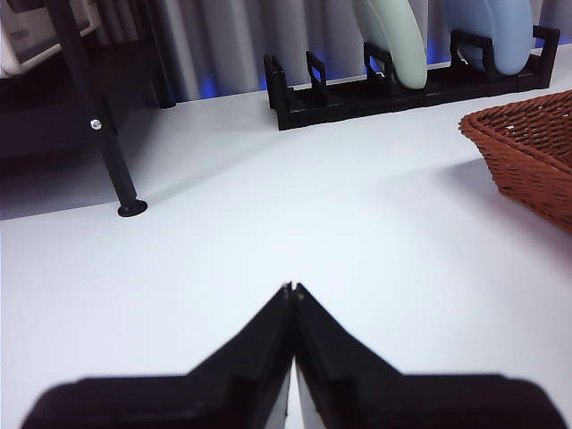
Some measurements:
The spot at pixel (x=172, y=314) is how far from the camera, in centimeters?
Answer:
28.7
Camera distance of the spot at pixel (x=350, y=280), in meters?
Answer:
0.297
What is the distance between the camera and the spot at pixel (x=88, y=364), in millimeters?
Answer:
258
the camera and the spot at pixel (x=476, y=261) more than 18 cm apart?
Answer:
Yes.
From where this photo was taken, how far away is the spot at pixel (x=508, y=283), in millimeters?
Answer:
278
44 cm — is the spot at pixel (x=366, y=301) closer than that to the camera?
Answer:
Yes.
